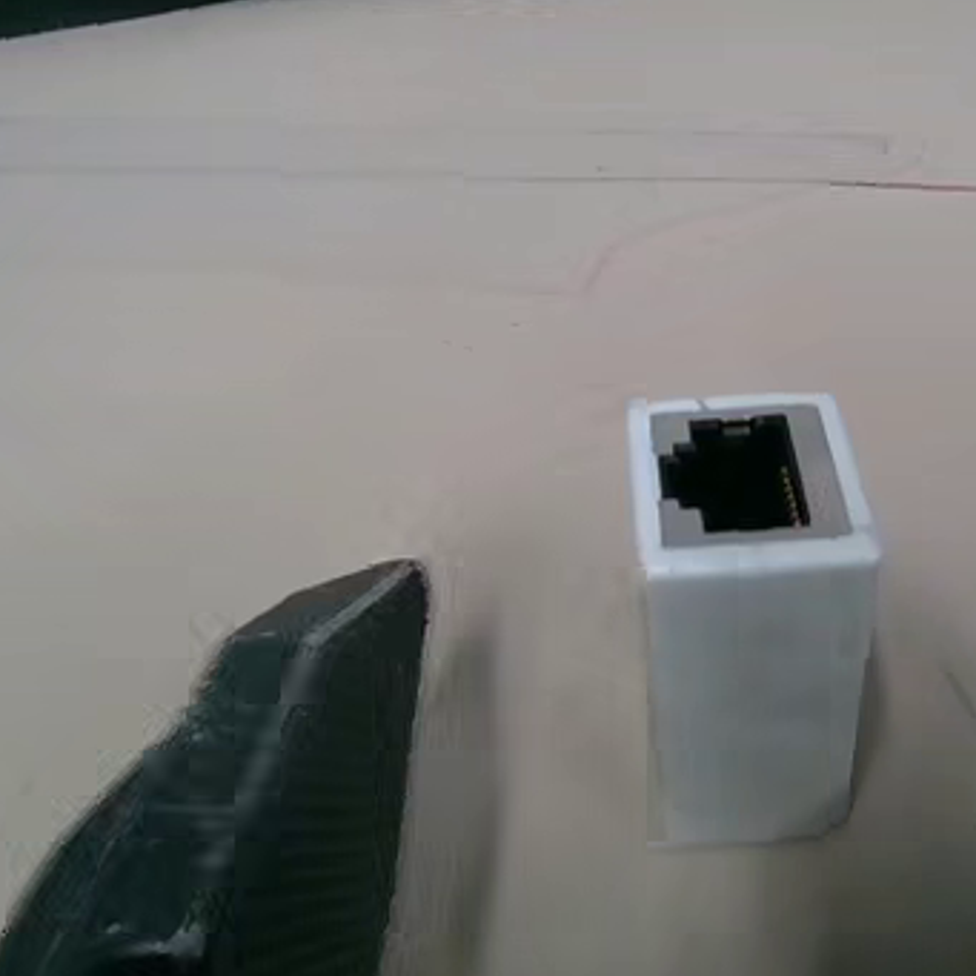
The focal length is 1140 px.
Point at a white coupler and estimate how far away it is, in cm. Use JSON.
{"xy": [754, 608], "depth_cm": 7.9}
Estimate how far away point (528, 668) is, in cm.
11.1
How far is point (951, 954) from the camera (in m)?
0.09
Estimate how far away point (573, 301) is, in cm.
16.6
